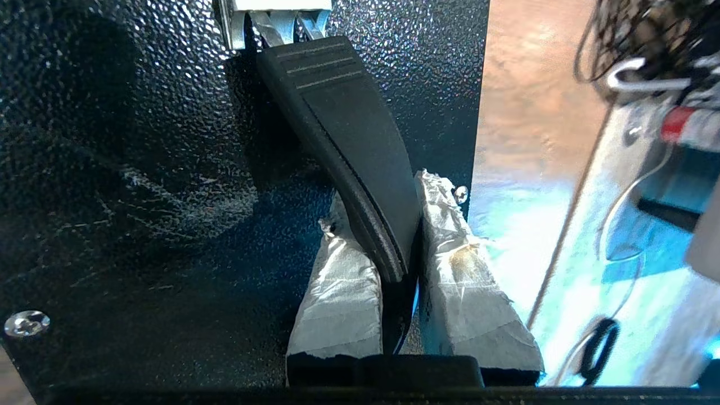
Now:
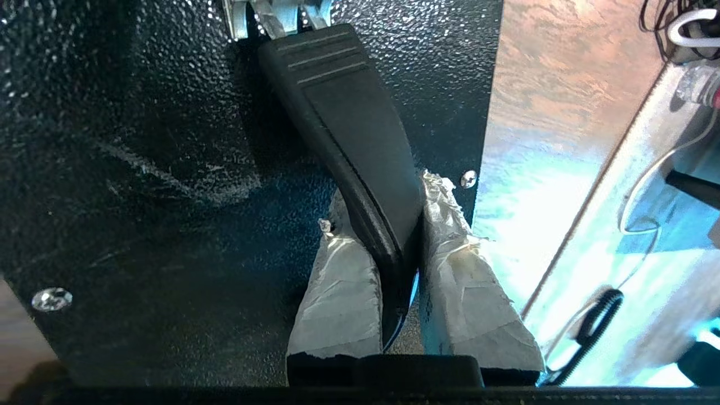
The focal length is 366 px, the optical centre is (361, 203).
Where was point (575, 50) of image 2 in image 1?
[519, 107]
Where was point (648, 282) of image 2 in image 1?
[644, 306]
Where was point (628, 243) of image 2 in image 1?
[612, 272]
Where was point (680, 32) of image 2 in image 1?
[617, 78]
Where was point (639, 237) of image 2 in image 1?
[623, 264]
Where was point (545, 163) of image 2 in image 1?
[510, 209]
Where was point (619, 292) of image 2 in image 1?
[614, 321]
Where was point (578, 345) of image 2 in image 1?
[582, 379]
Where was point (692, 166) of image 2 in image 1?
[661, 192]
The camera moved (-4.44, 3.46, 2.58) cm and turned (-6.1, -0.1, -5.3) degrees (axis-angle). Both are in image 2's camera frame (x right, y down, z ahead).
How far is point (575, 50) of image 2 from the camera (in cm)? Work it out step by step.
Same point in image 1: (519, 107)
Lens distortion: small
With the camera's turn undone = (519, 107) rotated by (6.1, 0.1, 5.3) degrees = (535, 80)
Parallax in x = 535 - 575 = -40 px
Pixels from centre = 535 - 361 = 174 px
Depth = (focal length * move right - pixels from centre * move ahead) / parallax = (366 * (-4.44) - 174 * 2.58) / (-40) = (-1625.04 - 448.92) / (-40) = -2073.96 / (-40) = 51.8 cm
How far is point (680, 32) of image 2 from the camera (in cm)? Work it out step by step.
Same point in image 1: (617, 78)
Lens distortion: small
With the camera's turn undone = (617, 78) rotated by (6.1, 0.1, 5.3) degrees = (641, 58)
Parallax in x = 641 - 680 = -39 px
Pixels from centre = 641 - 361 = 280 px
Depth = (focal length * move right - pixels from centre * move ahead) / parallax = (366 * (-4.44) - 280 * 2.58) / (-39) = (-1625.04 - 722.4) / (-39) = -2347.44 / (-39) = 60.2 cm
